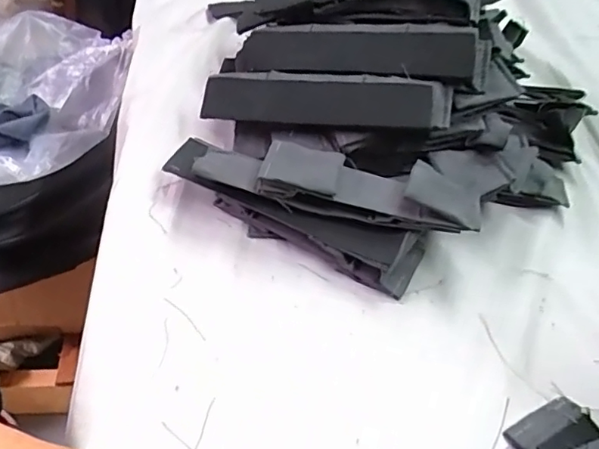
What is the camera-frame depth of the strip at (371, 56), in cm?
46.0
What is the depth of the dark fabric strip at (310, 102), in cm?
45.2
